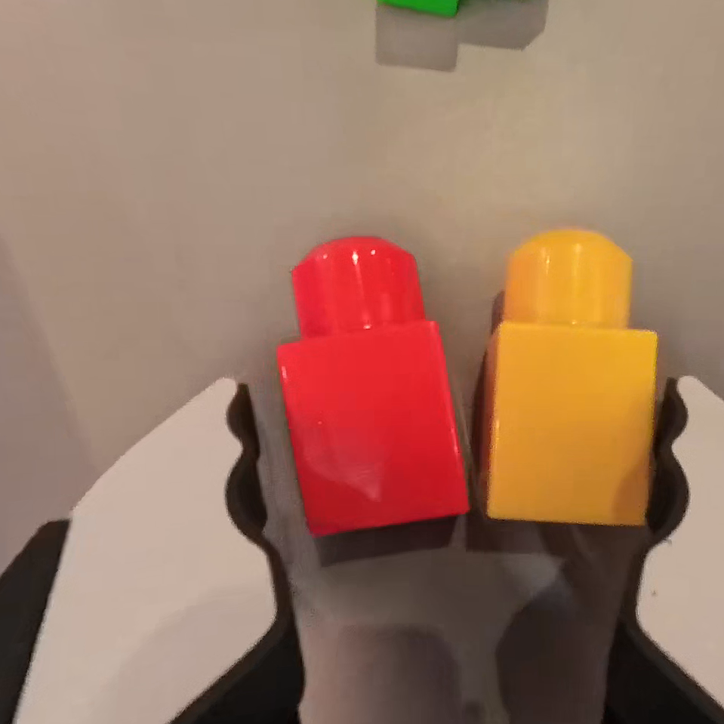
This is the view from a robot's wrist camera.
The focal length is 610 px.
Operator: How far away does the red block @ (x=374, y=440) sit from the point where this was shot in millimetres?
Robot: 115
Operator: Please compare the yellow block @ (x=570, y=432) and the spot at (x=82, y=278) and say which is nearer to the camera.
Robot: yellow block @ (x=570, y=432)
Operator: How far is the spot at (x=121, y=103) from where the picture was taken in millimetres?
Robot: 164
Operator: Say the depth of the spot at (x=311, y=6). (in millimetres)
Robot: 159
